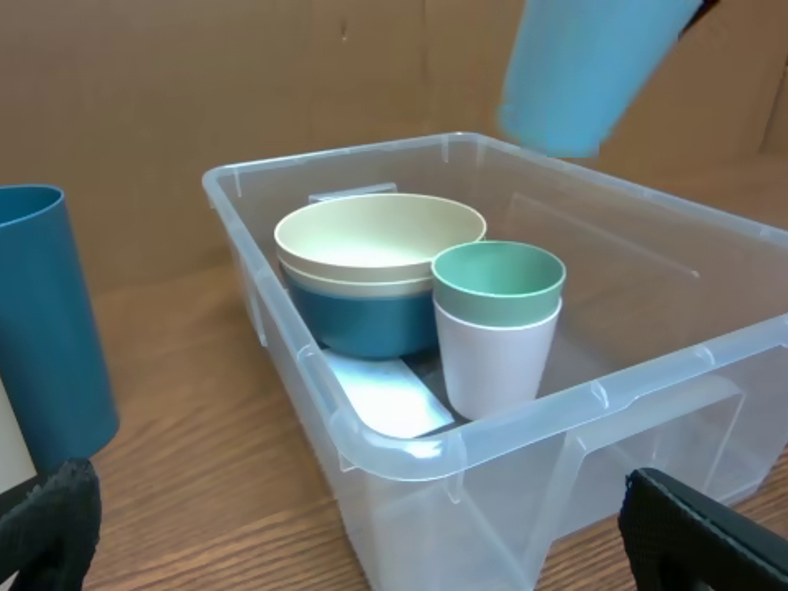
Relative to where the hand is now, is the white cup @ (496, 370) left or right? Format: JSON
=> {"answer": "right"}
What is the remaining forward travel for the fingers to reach the dark blue bowl @ (363, 320)? I need it in centimetres. Format: JSON
=> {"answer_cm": 26}
How far is it, along the gripper's heading, from the fingertips to the white cup @ (496, 370)? I need it in centimetres. Format: JSON
=> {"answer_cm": 19}
